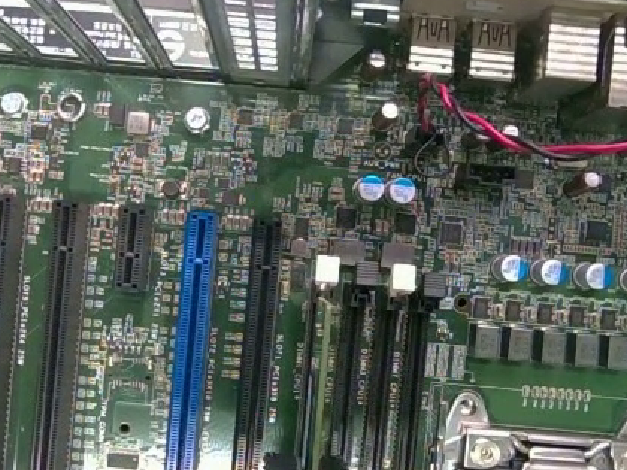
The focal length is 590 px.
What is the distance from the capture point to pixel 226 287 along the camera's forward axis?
185 millimetres

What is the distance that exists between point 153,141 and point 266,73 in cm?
4.2

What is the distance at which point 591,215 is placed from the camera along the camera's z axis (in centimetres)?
19.3

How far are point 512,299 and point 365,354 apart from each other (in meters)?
0.050

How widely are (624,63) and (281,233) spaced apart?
0.348 feet

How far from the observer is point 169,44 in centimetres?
16.1

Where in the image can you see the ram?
(323, 397)

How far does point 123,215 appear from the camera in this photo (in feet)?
0.588

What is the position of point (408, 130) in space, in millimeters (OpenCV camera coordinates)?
(30, -33, 189)

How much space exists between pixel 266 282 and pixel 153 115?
65 mm

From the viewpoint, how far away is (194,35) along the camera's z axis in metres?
0.154

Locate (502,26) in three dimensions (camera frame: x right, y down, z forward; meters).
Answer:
(0.054, -0.060, 0.175)

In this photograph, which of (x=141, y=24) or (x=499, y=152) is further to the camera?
(x=499, y=152)

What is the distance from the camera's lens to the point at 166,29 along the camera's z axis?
15.2 centimetres

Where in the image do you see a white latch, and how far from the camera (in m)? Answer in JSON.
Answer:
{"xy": [329, 273], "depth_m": 0.167}

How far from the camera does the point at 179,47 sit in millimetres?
163

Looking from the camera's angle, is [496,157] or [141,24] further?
[496,157]

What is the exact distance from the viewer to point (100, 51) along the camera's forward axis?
6.76 inches
